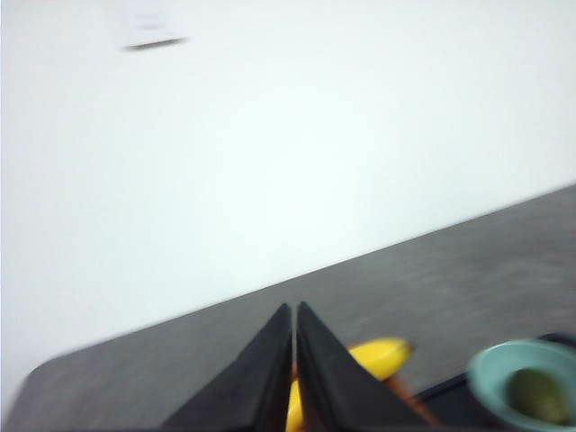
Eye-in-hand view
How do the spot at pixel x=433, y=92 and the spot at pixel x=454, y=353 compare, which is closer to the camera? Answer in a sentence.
Weighing the spot at pixel x=433, y=92 against the spot at pixel x=454, y=353 for camera distance, the nearer is the spot at pixel x=454, y=353.
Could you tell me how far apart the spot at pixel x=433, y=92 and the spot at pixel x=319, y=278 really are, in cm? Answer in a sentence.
The direct distance between the spot at pixel x=433, y=92 and the spot at pixel x=319, y=278 works out to 43 centimetres.
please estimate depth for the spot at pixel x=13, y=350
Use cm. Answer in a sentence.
In camera coordinates, the spot at pixel x=13, y=350 has a depth of 66 centimetres.
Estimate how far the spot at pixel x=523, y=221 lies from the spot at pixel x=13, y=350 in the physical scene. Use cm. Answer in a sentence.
The vector from the spot at pixel x=13, y=350 to the spot at pixel x=523, y=221 has a length of 99 centimetres.
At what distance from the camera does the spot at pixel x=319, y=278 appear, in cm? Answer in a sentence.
The z-distance from the camera to the spot at pixel x=319, y=278 is 79 centimetres.
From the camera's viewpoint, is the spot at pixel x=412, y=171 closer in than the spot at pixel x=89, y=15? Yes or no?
no
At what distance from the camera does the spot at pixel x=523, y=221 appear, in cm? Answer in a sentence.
From the viewpoint of this photo, the spot at pixel x=523, y=221 is 87 centimetres away.
